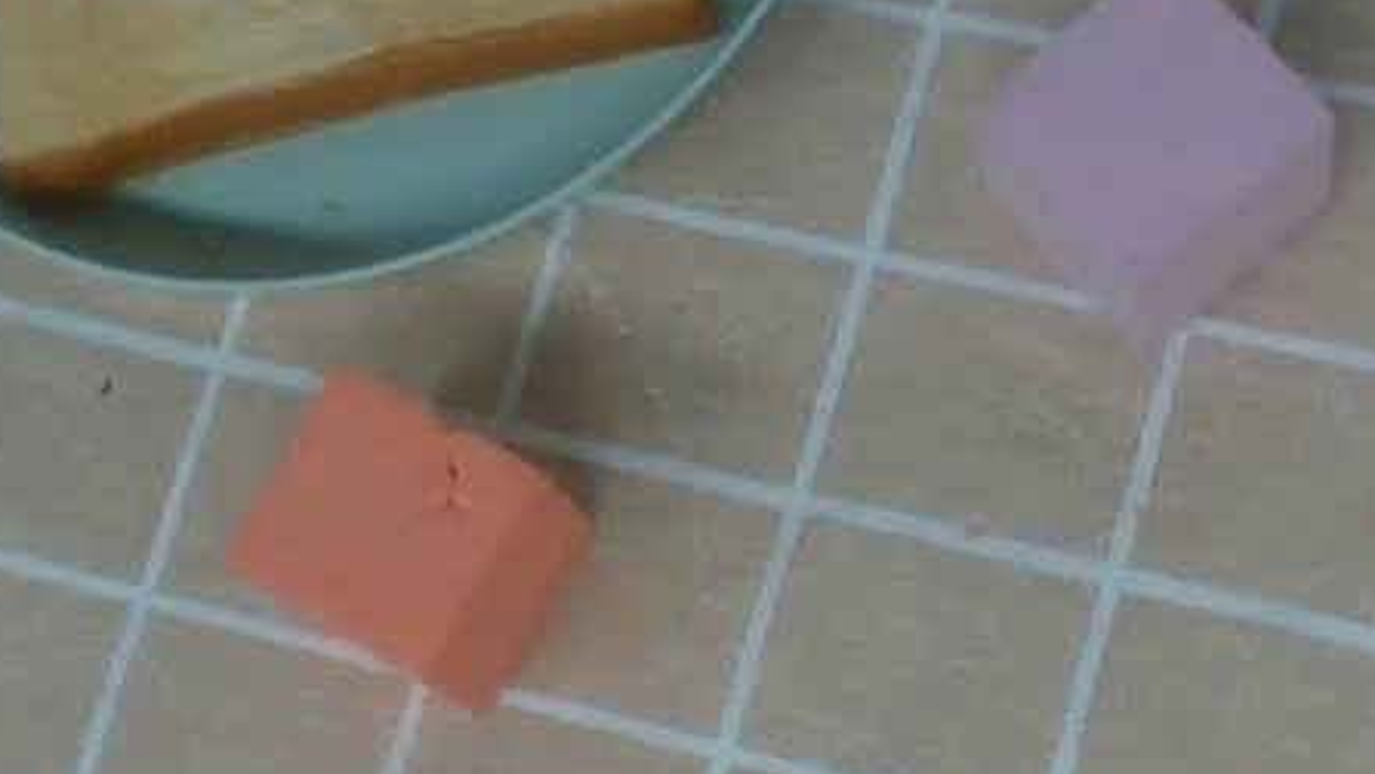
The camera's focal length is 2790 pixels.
> Would pulling the pink cube at (x=1157, y=131) toward the orange-red cube at (x=417, y=541) mean dragging it to the left in the image?
yes
> If I nudge the orange-red cube at (x=417, y=541) closer to the pink cube at (x=1157, y=131), which way does it travel in the photo, right or left?
right
> If someone viewed this photo upside down, would the pink cube at (x=1157, y=131) look higher than the orange-red cube at (x=417, y=541) to them?
no
> If detections are sorted by top-left-origin y in ascending order, which comes first, the pink cube at (x=1157, y=131) or the orange-red cube at (x=417, y=541)?
the pink cube
